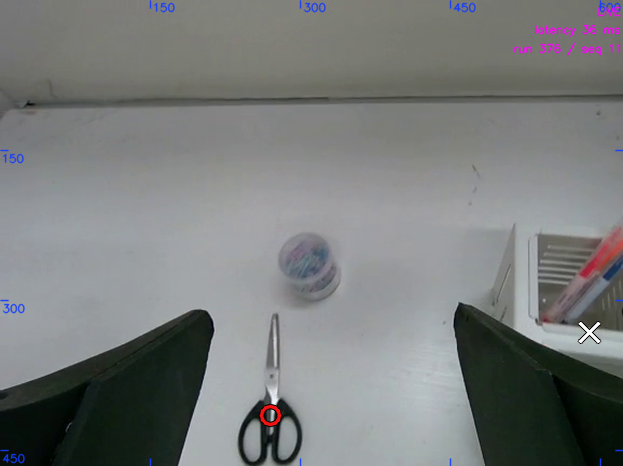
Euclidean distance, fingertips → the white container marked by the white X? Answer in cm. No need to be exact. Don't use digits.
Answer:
Twenty-two centimetres.
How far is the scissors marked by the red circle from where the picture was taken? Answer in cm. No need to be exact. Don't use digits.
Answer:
Forty-three centimetres.
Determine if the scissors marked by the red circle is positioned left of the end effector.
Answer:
Yes.
